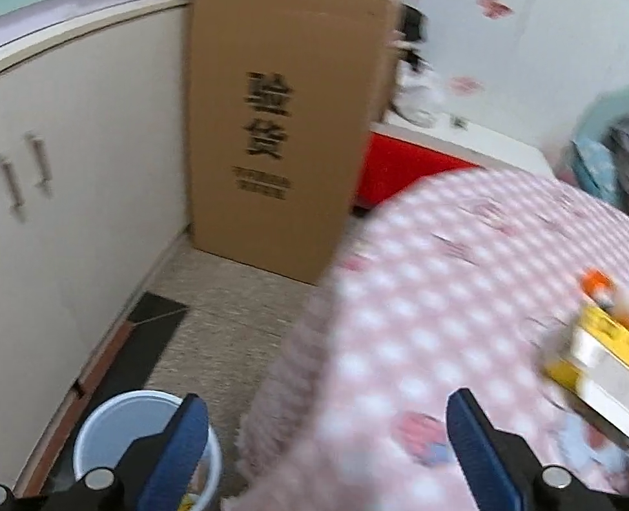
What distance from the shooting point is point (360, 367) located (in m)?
0.20

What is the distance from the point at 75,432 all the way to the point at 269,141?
84.2 centimetres

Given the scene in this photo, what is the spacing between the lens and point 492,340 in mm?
221

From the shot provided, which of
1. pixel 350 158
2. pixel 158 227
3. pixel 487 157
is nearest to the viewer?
pixel 350 158

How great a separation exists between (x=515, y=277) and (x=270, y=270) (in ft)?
3.19

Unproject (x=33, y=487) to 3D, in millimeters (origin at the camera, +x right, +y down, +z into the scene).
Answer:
(-638, 494, 607)

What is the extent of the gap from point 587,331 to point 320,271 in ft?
3.24

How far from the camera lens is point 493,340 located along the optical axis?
222 mm

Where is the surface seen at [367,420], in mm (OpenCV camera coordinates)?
(25, 77, 174)

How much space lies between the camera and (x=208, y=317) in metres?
1.05

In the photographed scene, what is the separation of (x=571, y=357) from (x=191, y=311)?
1004 mm

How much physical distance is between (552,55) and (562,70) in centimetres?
7.1

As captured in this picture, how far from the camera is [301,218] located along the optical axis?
1056 millimetres

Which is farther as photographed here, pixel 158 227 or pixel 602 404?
pixel 158 227

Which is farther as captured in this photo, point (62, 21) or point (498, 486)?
point (62, 21)

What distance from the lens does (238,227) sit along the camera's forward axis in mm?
1126

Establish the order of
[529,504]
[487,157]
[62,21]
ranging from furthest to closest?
1. [487,157]
2. [62,21]
3. [529,504]

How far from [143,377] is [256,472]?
0.47m

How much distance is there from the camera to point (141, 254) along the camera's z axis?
976 mm

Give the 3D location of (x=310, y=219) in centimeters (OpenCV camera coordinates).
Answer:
(-1.1, -9.6, 105.4)

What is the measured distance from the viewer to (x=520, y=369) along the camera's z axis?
208 millimetres

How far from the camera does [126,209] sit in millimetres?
846

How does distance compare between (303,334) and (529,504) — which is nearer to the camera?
(529,504)
